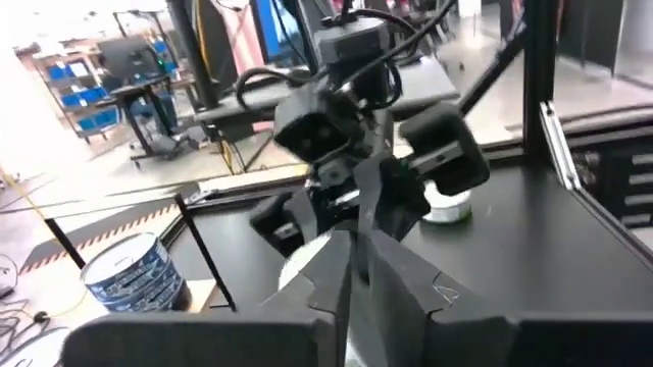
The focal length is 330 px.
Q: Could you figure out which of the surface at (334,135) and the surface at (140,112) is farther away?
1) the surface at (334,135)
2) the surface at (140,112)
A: 2)
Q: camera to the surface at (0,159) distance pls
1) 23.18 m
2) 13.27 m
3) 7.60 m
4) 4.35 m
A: 4)
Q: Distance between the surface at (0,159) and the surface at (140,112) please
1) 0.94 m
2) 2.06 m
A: 2)
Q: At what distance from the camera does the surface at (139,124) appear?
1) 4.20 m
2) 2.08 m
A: 1)
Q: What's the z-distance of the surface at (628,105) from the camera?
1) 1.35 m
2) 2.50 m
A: 2)
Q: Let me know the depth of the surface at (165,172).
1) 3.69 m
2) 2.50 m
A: 1)
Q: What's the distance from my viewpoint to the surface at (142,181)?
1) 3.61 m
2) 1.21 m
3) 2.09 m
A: 1)
